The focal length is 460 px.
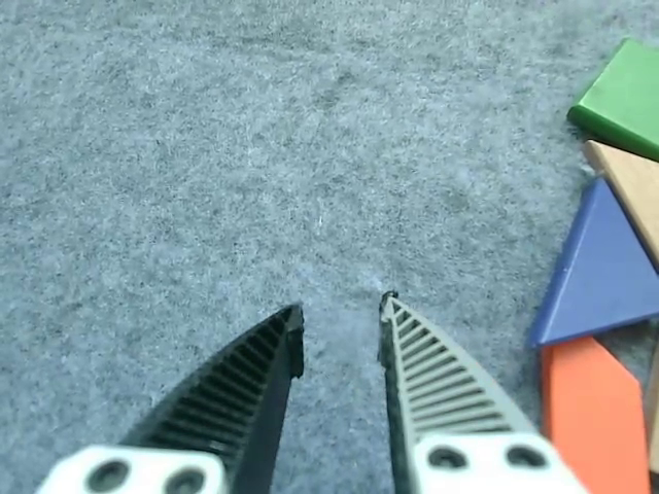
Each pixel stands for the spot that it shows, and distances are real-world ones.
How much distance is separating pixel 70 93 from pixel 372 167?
0.149 m

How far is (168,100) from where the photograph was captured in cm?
20.5

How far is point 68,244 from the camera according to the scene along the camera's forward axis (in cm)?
18.9

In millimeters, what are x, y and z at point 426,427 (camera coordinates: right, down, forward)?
(18, 32, 84)

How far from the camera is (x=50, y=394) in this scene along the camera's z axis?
16.5 cm

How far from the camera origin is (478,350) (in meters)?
0.151

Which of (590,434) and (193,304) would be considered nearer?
(590,434)

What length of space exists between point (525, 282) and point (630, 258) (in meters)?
0.031

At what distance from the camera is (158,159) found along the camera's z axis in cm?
19.6

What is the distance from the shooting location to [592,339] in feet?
0.456

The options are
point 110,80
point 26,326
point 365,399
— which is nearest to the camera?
point 365,399

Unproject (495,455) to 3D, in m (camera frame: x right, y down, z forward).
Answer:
(0.027, 0.033, 0.075)

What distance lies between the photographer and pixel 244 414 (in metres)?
0.091

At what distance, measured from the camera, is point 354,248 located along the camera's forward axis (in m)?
0.167

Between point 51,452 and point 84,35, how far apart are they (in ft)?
0.616

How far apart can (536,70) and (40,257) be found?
208mm

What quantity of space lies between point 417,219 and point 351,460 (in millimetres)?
83

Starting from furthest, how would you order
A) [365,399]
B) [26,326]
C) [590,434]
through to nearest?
[26,326] → [365,399] → [590,434]

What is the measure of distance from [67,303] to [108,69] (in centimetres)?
11.1

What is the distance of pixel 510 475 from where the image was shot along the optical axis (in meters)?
0.071

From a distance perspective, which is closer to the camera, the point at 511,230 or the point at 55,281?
the point at 511,230

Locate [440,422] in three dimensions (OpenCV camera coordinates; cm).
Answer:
(2.0, 3.2, 8.5)
